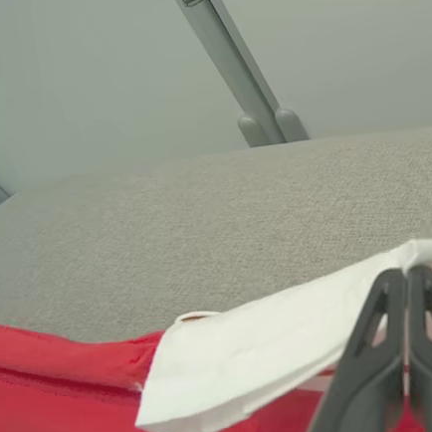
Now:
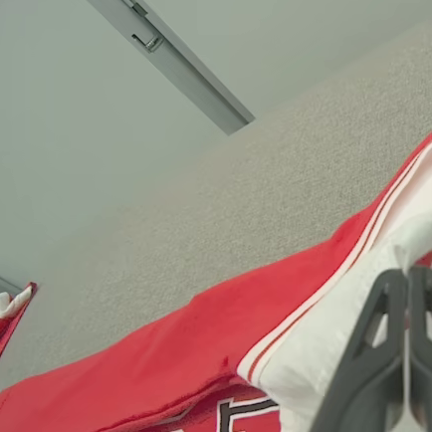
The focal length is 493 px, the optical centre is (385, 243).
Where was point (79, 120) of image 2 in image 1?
[93, 48]
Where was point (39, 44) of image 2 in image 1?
out of view
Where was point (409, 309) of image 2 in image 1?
on the gripper
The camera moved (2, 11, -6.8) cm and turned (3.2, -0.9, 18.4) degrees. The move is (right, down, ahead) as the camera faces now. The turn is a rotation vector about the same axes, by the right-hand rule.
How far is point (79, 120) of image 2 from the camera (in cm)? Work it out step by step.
Match in image 1: (93, 48)
Lens distortion: too large to triangulate
Estimated depth ≈ 86.3 cm
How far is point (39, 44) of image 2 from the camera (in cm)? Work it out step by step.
Match in image 1: out of view, so can't triangulate
Estimated depth ≈ 75.4 cm
